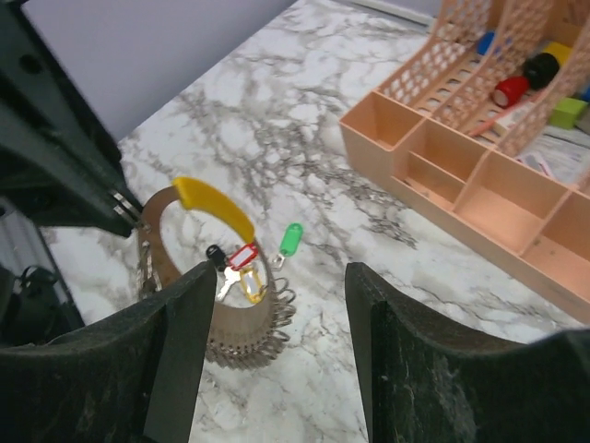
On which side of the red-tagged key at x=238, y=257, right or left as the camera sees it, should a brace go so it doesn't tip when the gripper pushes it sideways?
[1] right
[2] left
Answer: [2]
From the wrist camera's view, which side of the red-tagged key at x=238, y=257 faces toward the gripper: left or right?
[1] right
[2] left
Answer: [1]
